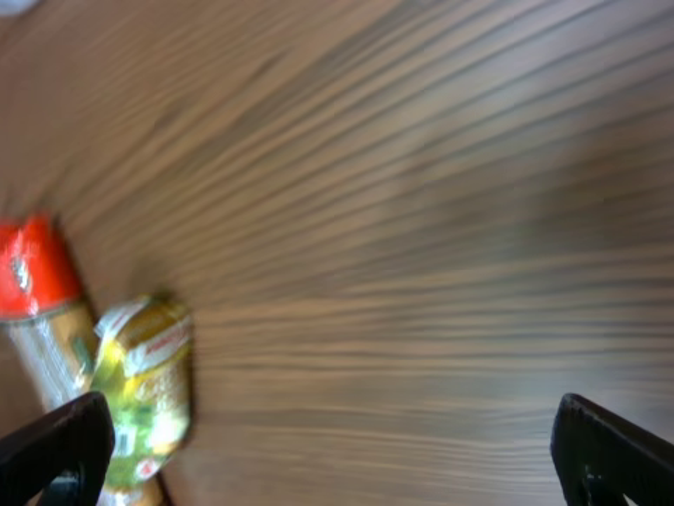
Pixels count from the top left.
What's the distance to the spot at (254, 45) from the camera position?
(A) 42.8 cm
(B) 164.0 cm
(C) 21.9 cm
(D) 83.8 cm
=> C
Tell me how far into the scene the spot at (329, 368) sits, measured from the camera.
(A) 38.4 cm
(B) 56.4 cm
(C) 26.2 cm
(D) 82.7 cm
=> C
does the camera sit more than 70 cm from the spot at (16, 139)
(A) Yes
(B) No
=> B
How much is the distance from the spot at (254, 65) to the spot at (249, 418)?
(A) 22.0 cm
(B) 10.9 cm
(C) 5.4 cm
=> A
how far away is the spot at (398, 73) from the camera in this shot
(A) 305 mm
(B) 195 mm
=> B
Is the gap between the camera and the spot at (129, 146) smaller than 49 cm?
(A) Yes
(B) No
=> A
